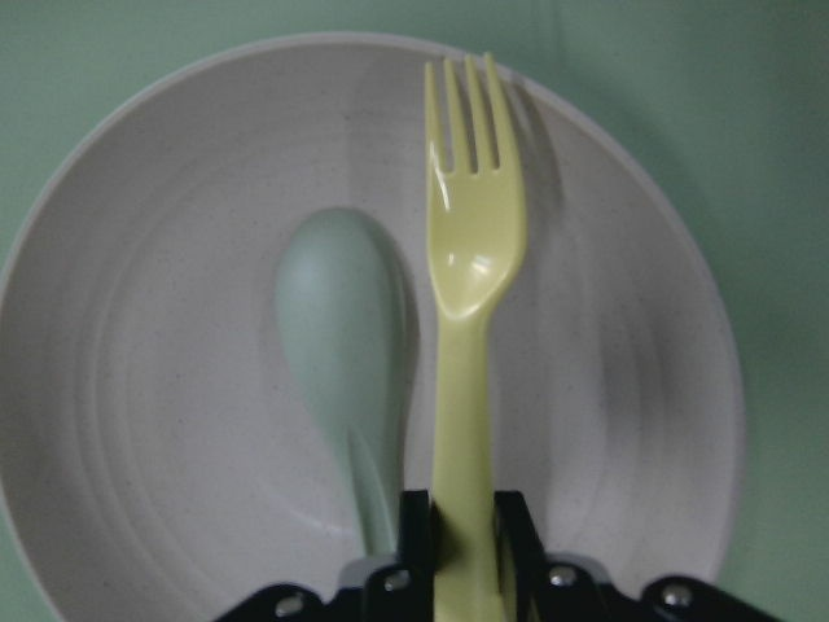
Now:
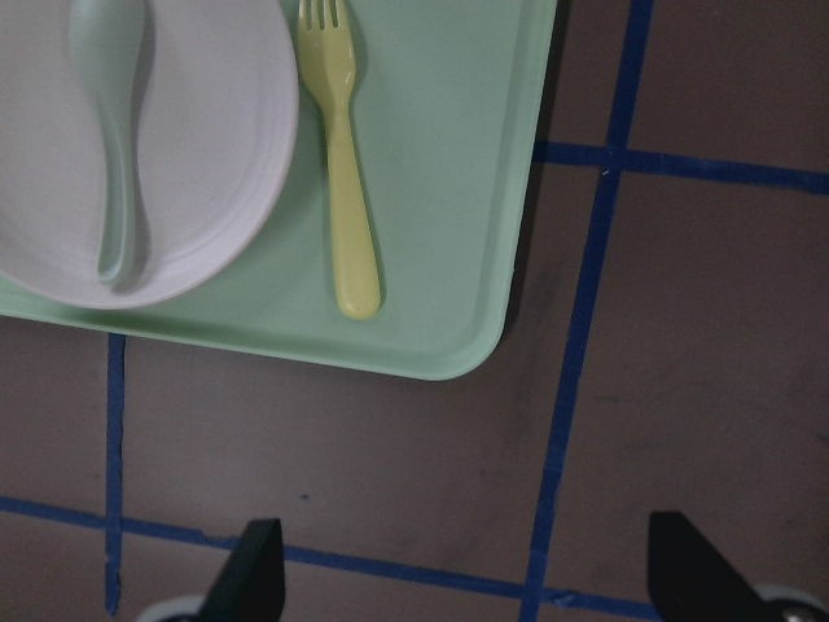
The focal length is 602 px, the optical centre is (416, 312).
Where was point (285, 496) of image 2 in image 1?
out of view
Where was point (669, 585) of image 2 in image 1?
on the gripper
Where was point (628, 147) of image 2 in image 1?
out of view
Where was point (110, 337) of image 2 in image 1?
out of view
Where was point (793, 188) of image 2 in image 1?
out of view
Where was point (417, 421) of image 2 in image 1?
out of view
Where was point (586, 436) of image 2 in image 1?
out of view
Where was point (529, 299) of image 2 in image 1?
out of view
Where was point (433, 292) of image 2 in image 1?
out of view
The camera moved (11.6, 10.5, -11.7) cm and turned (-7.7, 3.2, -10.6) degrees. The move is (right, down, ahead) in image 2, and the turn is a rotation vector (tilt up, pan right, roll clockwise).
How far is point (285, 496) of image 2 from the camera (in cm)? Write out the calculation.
In image 1: out of view, so can't triangulate
Estimated depth ≈ 33.4 cm
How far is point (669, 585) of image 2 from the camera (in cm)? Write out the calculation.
In image 1: it moves with the camera, so can't triangulate
Estimated depth ≈ 13.5 cm
